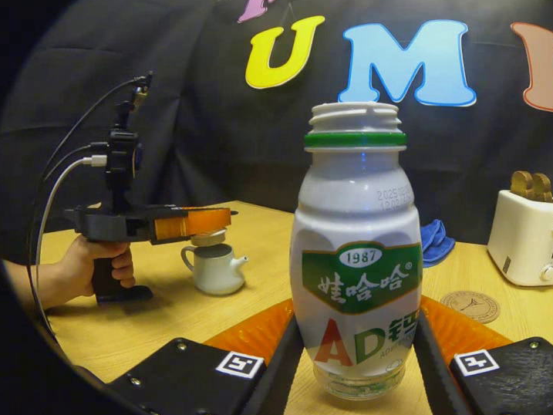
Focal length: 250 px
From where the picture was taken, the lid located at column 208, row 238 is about 13 inches away.
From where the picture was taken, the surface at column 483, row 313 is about 8 inches away.
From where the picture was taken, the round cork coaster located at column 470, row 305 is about 9 inches away.
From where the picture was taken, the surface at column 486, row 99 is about 14 inches away.
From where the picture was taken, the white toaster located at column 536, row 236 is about 8 inches away.
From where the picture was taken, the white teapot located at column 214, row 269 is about 13 inches away.
